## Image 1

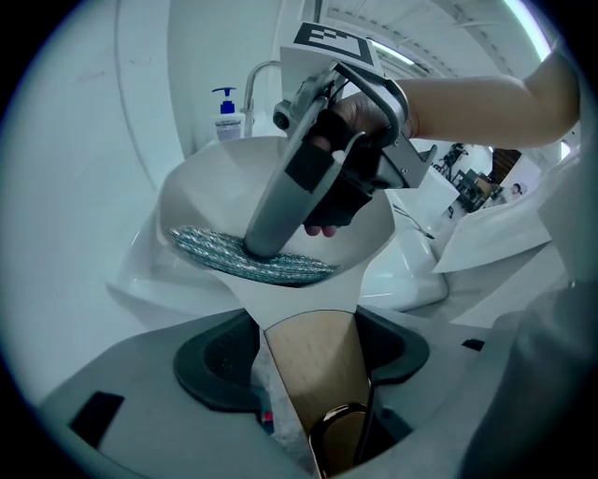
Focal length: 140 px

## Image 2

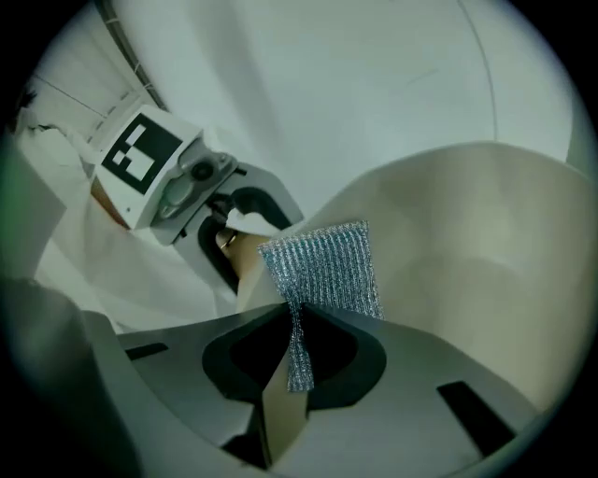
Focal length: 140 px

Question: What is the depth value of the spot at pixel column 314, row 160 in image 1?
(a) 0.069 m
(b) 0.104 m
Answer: (a)

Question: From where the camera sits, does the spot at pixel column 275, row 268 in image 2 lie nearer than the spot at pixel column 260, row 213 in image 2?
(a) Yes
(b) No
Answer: (a)

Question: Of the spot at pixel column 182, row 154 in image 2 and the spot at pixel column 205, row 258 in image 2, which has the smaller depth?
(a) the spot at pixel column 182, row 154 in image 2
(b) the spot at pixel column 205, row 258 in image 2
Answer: (a)

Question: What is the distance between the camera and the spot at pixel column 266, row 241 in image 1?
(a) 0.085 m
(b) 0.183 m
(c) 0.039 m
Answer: (a)

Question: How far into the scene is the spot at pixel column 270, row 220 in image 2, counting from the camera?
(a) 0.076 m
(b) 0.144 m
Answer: (b)

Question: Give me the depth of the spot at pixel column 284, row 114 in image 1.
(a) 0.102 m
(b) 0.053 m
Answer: (a)

